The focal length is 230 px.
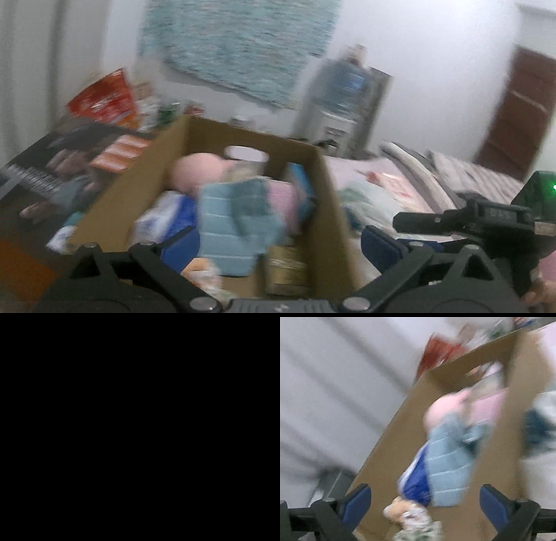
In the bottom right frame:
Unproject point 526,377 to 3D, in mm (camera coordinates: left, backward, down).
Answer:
(-163, -321, -79)

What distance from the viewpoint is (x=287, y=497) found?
1.176 m

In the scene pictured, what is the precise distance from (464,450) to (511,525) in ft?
1.035

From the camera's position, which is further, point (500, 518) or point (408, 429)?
point (408, 429)

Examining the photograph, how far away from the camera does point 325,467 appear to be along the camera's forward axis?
1.339m

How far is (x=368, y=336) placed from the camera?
151.9 cm

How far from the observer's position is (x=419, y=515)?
1.203ft

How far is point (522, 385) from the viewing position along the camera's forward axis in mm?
311

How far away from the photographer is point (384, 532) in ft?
1.466

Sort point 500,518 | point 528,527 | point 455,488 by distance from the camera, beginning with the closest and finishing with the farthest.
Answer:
point 528,527
point 500,518
point 455,488

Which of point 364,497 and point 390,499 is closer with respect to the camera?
point 364,497

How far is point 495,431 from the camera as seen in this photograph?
258mm

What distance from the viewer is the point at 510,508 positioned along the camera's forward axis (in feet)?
0.288

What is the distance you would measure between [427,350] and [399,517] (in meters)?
1.390

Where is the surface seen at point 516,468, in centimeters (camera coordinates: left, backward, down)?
(-12.0, -26.4, 4.8)

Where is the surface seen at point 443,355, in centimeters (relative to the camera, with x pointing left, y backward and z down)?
(-17.7, -160.0, -52.5)

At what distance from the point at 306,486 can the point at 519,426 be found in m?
1.313

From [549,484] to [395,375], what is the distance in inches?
61.61

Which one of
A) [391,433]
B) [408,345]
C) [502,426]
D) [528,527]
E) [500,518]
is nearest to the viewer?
[528,527]

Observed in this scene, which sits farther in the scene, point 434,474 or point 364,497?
point 434,474

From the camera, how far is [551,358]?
0.475 meters

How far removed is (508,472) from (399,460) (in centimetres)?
28.7

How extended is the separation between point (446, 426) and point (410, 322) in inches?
63.71
